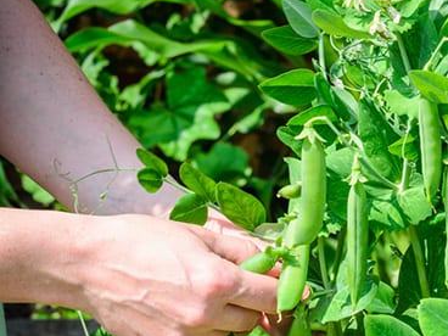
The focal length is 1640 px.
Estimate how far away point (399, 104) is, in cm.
108.7
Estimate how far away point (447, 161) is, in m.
1.050
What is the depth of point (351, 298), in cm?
109.3
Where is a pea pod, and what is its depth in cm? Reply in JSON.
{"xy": [357, 235], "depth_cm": 106.7}
